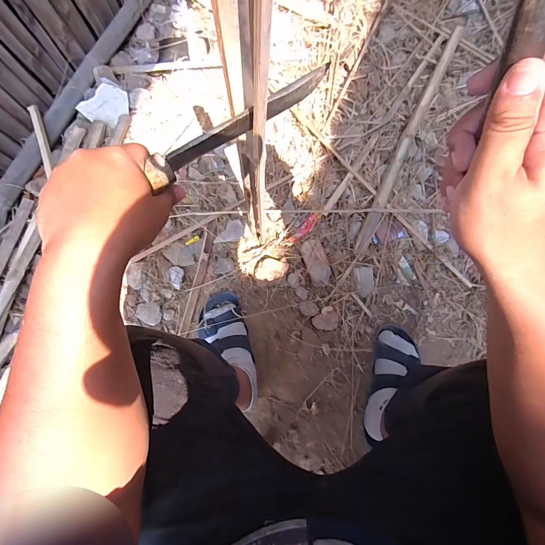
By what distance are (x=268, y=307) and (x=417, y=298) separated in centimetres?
36.8

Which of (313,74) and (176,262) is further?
(176,262)

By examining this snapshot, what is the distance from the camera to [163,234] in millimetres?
806

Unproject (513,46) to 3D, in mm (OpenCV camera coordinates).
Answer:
(124, -116, 163)

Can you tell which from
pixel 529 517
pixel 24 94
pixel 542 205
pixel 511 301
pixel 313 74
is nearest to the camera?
pixel 542 205

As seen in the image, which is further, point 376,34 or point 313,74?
point 376,34

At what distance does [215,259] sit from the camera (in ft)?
2.628

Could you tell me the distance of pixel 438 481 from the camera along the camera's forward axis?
368 mm

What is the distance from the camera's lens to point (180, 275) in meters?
0.785

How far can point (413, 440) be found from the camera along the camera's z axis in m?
0.395

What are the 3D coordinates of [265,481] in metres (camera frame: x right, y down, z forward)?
(-0.008, 0.258, 0.390)

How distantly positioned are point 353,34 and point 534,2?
92.8cm

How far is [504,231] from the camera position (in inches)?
7.27

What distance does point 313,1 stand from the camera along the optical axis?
3.099ft

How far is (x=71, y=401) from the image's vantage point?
0.222 meters

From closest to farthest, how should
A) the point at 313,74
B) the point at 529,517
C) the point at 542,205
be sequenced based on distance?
the point at 542,205
the point at 529,517
the point at 313,74

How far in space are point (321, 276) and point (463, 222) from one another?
0.553m

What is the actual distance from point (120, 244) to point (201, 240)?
571 mm

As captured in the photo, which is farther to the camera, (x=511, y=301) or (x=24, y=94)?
(x=24, y=94)

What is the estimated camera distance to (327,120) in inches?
33.66

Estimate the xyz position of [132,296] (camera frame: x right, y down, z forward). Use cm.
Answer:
(-33.8, 5.7, 76.5)

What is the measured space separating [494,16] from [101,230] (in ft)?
4.236

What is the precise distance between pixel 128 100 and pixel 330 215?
0.608 meters
